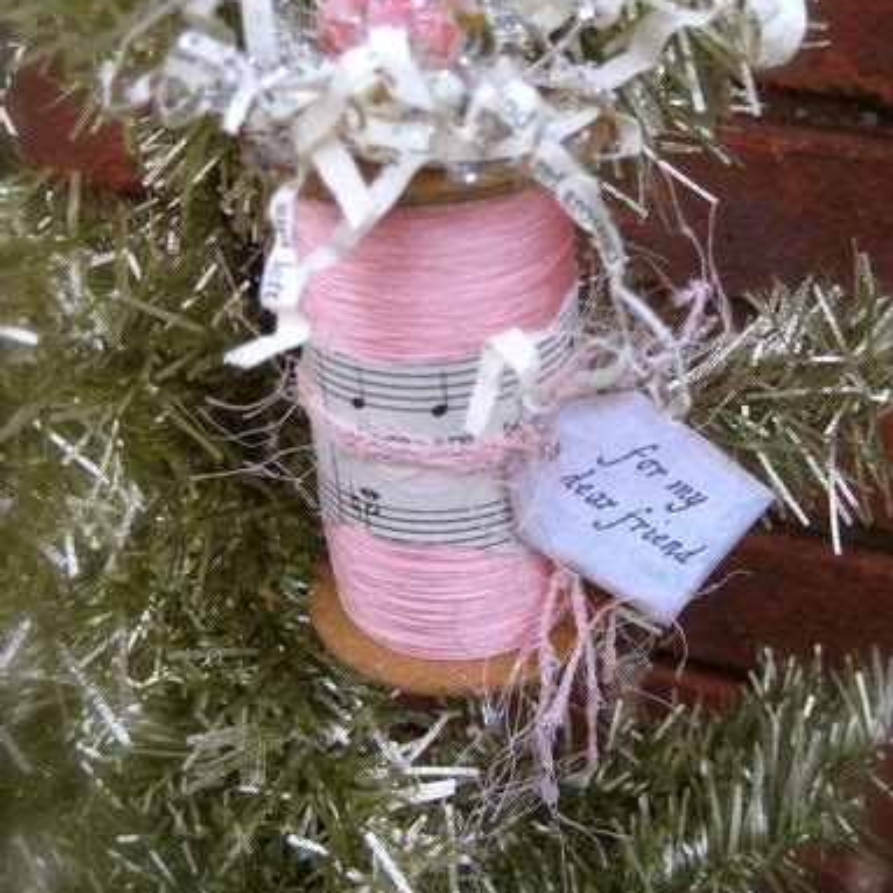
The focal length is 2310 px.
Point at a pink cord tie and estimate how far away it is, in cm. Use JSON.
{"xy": [432, 448], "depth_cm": 28.0}
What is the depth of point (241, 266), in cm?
32.0
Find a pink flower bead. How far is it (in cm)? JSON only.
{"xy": [404, 1], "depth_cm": 26.1}
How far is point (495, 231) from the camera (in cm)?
27.0
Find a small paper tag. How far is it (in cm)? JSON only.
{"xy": [635, 502], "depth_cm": 28.9}
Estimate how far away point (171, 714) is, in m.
0.32
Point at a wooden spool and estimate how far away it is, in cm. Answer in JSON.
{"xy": [322, 574], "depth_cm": 31.9}
